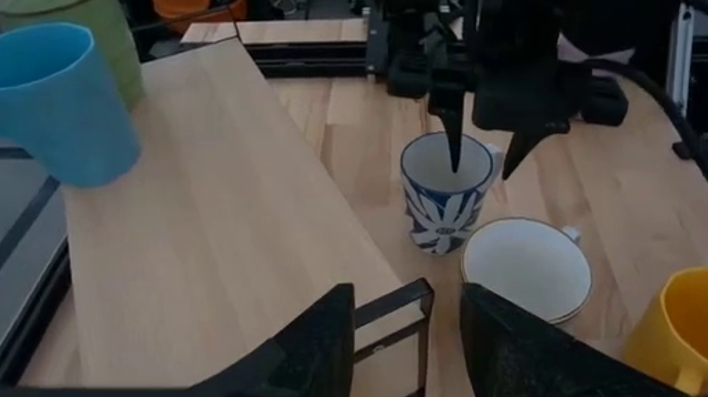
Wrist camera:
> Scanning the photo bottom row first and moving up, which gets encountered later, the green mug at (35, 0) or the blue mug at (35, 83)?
The green mug
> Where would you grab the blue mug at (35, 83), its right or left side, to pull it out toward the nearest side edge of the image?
Left
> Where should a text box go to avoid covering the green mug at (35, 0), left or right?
Right
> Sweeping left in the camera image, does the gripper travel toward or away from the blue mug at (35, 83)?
Toward
